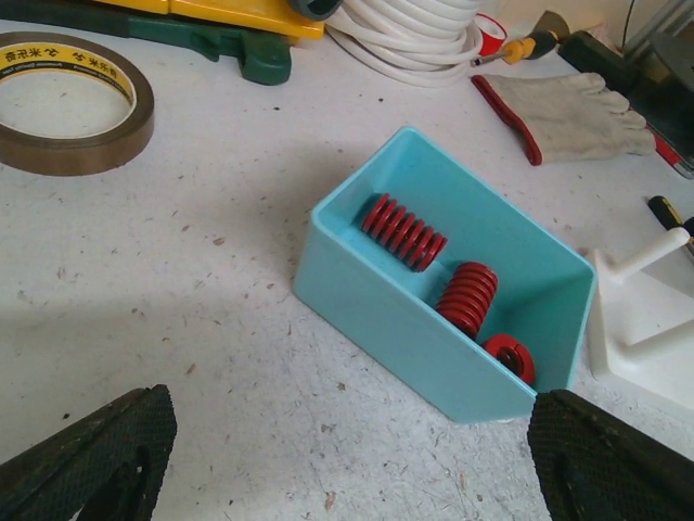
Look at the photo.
The width across the red spring at (396,228) works out to 0.028 meters.
Between the glove at (569,119) and the teal bin at (382,303), the one closer to the camera is the teal bin.
